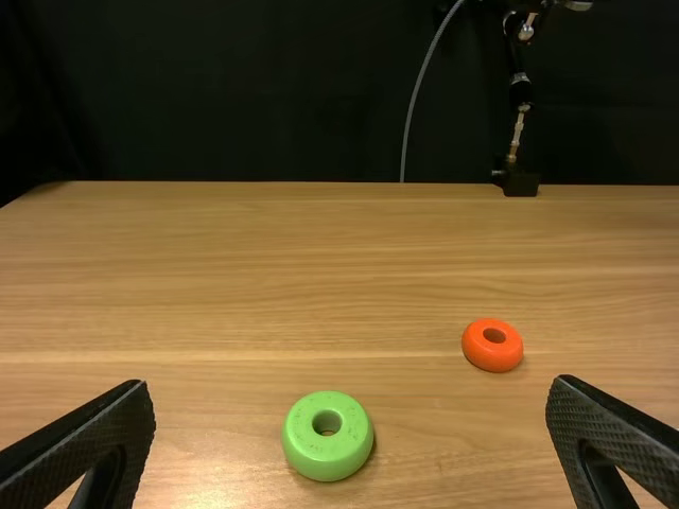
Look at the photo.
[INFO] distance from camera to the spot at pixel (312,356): 30.8 cm
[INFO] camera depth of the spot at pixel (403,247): 45.0 cm
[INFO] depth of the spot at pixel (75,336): 32.0 cm
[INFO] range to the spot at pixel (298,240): 45.9 cm
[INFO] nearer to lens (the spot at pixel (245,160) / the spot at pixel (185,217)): the spot at pixel (185,217)
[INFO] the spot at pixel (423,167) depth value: 70.2 cm
